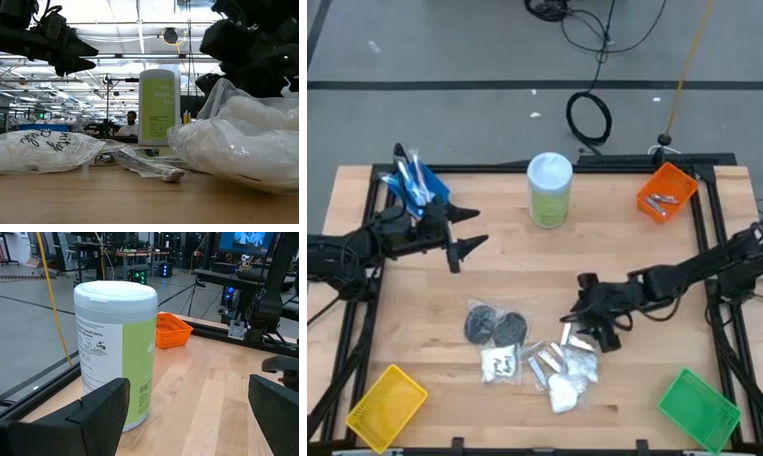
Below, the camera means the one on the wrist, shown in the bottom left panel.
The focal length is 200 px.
the pale-green canister at (115, 350) sideways correction: Left by 0.077 m
gripper approach distance the pale-green canister at (115, 350): 0.133 m
